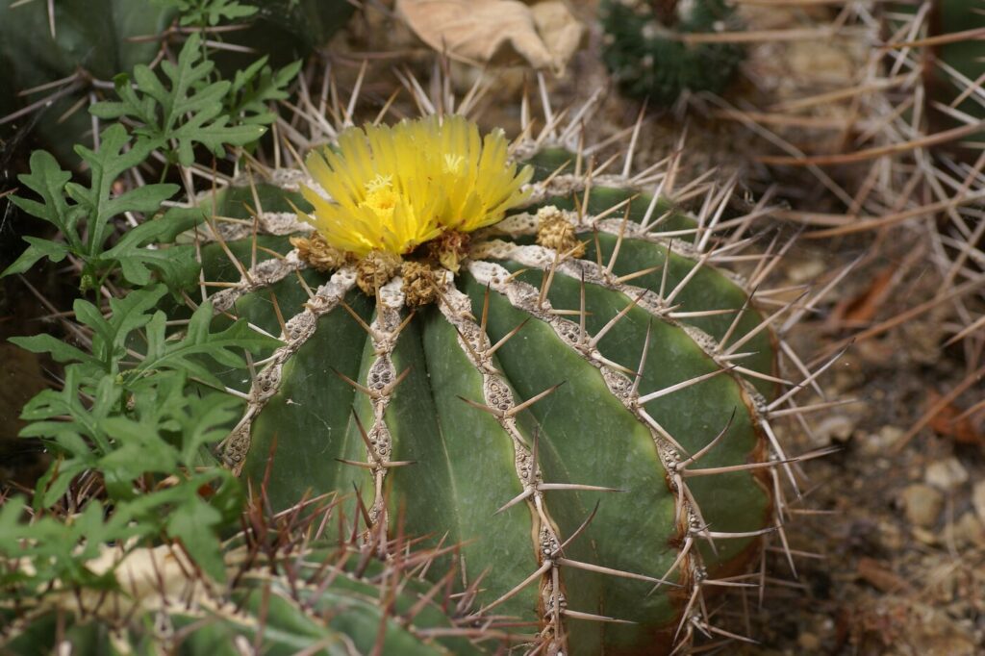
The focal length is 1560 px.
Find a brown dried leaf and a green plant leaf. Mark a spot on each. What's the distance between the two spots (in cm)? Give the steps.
Brown dried leaf: at (866, 300), depth ~ 53.5 cm
Green plant leaf: at (178, 107), depth ~ 38.9 cm
Difference across the image ~ 21.1 cm
Depth difference = 53.5 - 38.9 = 14.6 cm
Straight-line distance = sqrt(difference across the image**2 + depth difference**2) = sqrt(21.1**2 + 14.6**2) = 25.7 cm
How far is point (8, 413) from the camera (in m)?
0.414
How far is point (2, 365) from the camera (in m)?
0.419
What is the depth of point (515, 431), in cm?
35.6
